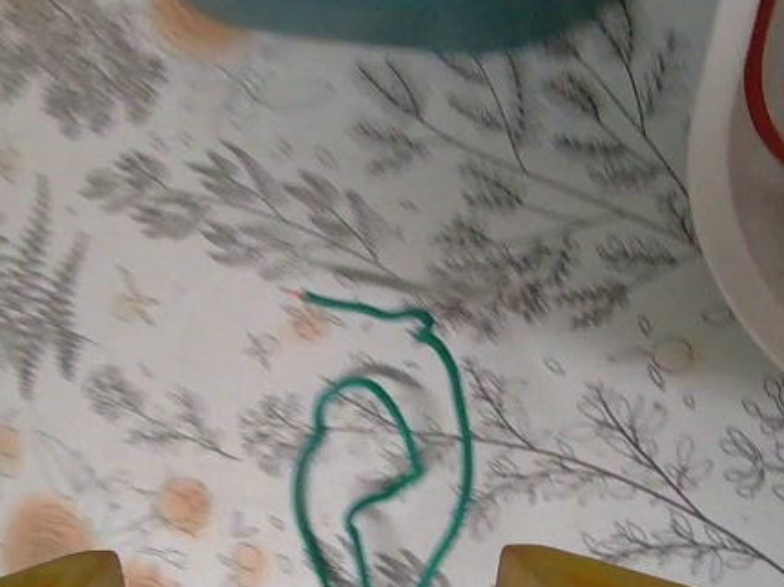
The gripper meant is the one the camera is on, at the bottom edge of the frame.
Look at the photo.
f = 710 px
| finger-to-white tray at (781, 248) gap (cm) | 13.2 |
